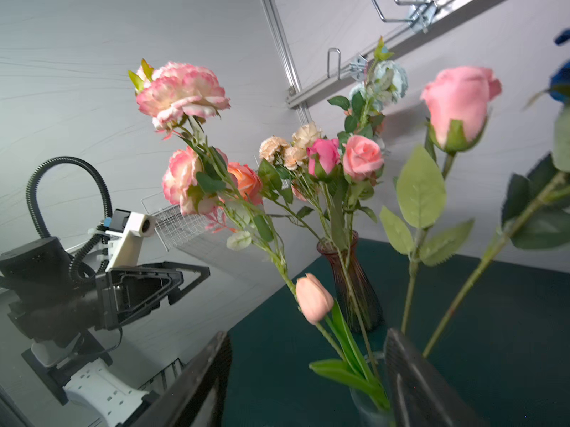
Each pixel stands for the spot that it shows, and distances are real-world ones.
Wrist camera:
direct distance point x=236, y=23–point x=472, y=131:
916 millimeters.
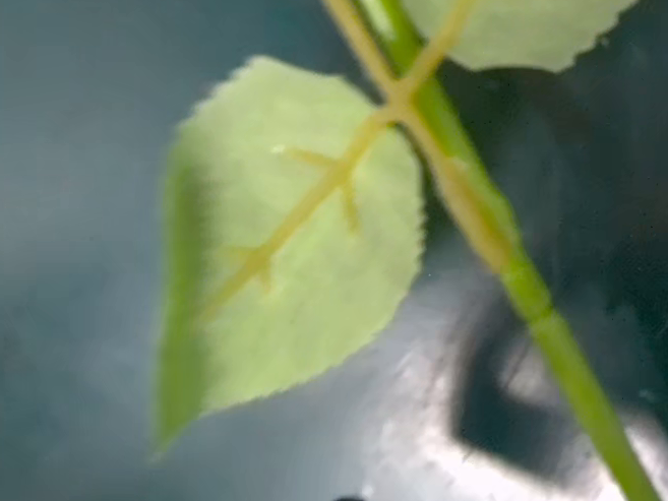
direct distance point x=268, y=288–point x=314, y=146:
22 millimeters.
